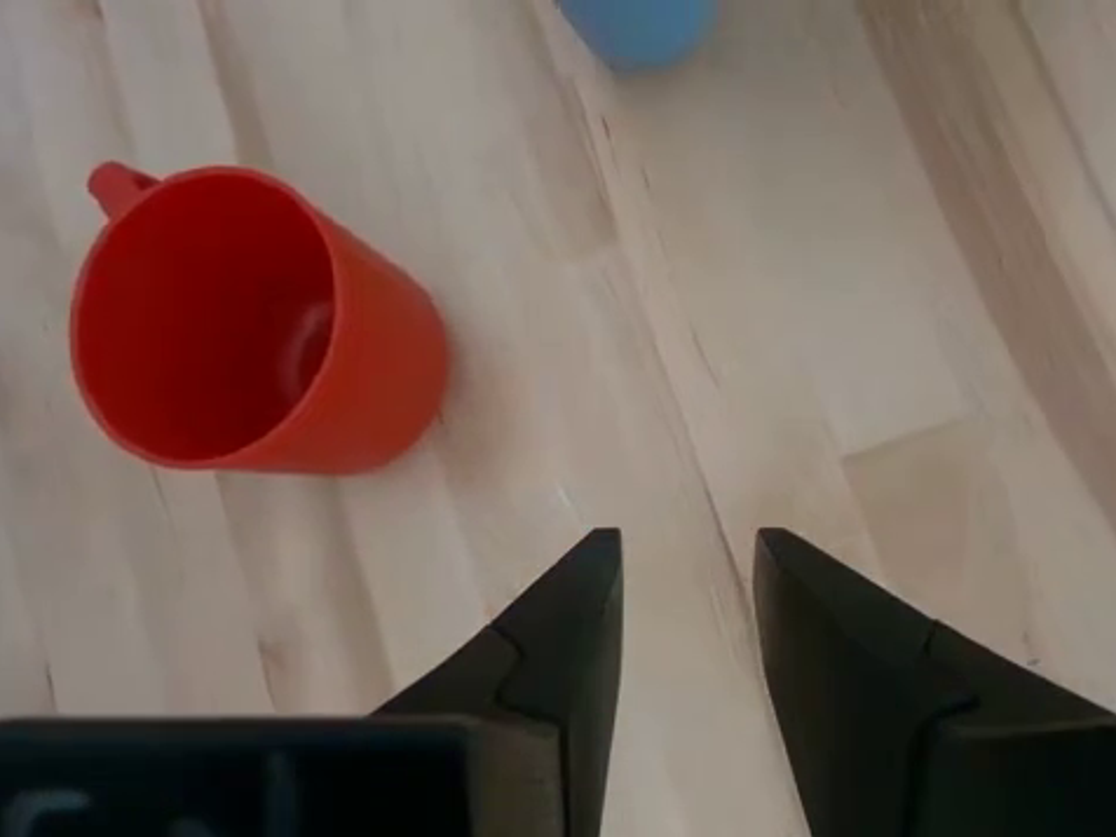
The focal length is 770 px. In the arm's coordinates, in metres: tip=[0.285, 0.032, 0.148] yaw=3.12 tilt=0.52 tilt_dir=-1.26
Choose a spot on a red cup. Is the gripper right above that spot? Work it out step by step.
Red cup: at (261, 355)
Going straight down, the gripper lands at: (741, 538)
Offset right in the image ≈ -0.174 m
Offset up in the image ≈ 0.066 m
Image right, in the arm's axes = (cos(yaw), sin(yaw)) = (cos(3.12), sin(3.12)) = (-1.000, 0.022)
Image up, in the arm's axes = (-sin(yaw), cos(yaw)) = (-0.022, -1.000)
Move = offset right × image right + offset up × image up = -0.174 × (-1.000, 0.022) + 0.066 × (-0.022, -1.000) = (0.173, -0.070) m
New position = tip + move = (0.285, 0.032) + (0.173, -0.070) = (0.458, -0.038) m
Distance to move = √(0.173² + (-0.070)²) = 0.187 m
Lined up (within 0.02 m)? 0.187 ≥ 0.02, so no
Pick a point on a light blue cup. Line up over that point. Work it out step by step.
Light blue cup: at (657, 43)
Going straight down, the gripper lands at: (741, 538)
Offset right in the image ≈ -0.027 m
Offset up in the image ≈ 0.177 m
Image right, in the arm's axes = (cos(yaw), sin(yaw)) = (cos(3.12), sin(3.12)) = (-1.000, 0.022)
Image up, in the arm's axes = (-sin(yaw), cos(yaw)) = (-0.022, -1.000)
Move = offset right × image right + offset up × image up = -0.027 × (-1.000, 0.022) + 0.177 × (-0.022, -1.000) = (0.023, -0.178) m
New position = tip + move = (0.285, 0.032) + (0.023, -0.178) = (0.308, -0.146) m
Distance to move = √(0.023² + (-0.178)²) = 0.179 m
Lined up before the move (within 0.02 m)? 0.179 ≥ 0.02, so no
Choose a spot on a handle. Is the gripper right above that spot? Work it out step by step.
Handle: at (113, 184)
Going straight down, the gripper lands at: (741, 538)
Offset right in the image ≈ -0.187 m
Offset up in the image ≈ 0.108 m
Image right, in the arm's axes = (cos(yaw), sin(yaw)) = (cos(3.12), sin(3.12)) = (-1.000, 0.022)
Image up, in the arm's axes = (-sin(yaw), cos(yaw)) = (-0.022, -1.000)
Move = offset right × image right + offset up × image up = -0.187 × (-1.000, 0.022) + 0.108 × (-0.022, -1.000) = (0.185, -0.112) m
New position = tip + move = (0.285, 0.032) + (0.185, -0.112) = (0.470, -0.080) m
Distance to move = √(0.185² + (-0.112)²) = 0.216 m
Lined up (within 0.02 m)? 0.216 ≥ 0.02, so no
